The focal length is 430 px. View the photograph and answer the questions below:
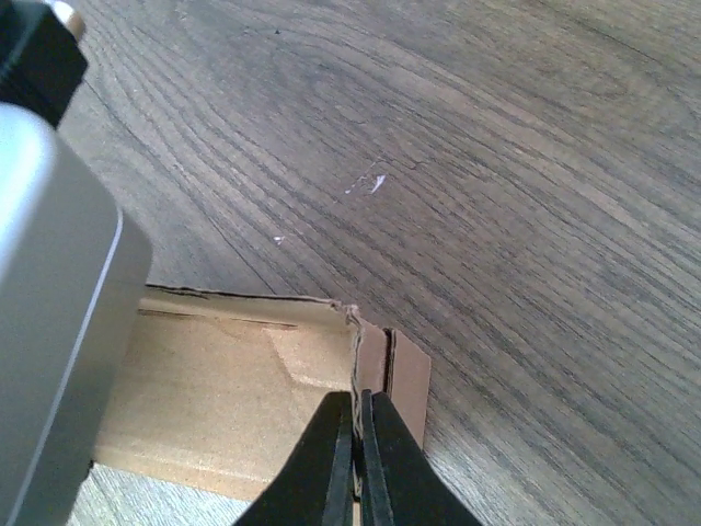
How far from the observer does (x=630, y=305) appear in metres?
0.185

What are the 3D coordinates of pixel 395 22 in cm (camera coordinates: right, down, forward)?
(3.0, -15.2, 26.8)

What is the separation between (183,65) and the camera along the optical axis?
306 mm

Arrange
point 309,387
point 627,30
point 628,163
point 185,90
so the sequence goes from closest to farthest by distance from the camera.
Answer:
point 309,387, point 628,163, point 627,30, point 185,90

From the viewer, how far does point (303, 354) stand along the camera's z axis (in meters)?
0.116

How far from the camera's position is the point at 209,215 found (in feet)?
0.849

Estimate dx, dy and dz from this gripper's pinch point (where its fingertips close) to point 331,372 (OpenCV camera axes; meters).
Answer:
(-0.006, -0.006, 0.018)

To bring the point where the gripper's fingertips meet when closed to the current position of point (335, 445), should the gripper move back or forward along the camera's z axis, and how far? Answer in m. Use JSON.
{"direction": "back", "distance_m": 0.025}

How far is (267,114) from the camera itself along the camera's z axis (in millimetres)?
271

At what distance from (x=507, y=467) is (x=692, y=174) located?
15.7 cm

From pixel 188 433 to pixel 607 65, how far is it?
0.257 metres

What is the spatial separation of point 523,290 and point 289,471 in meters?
0.165

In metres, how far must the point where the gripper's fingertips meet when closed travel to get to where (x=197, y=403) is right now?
0.049

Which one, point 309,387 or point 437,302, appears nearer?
point 309,387

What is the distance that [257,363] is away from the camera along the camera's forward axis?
0.118 m

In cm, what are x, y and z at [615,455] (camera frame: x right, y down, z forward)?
(10.7, 7.7, 17.0)

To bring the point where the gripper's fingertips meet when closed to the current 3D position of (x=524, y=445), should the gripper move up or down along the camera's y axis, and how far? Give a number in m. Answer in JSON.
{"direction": "down", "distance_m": 0.043}

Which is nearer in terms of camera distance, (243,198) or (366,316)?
(366,316)

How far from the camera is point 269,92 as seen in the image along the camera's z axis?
0.907 feet

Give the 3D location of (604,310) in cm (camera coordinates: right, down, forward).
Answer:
(11.3, 2.1, 18.7)

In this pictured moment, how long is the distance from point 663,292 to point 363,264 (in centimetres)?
13.5

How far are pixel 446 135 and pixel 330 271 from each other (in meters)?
0.098

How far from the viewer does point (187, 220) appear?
262 mm

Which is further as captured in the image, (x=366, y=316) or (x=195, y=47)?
(x=195, y=47)

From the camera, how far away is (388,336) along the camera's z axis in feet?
0.395

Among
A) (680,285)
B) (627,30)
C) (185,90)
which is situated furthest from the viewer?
(185,90)

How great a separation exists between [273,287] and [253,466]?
12.9cm
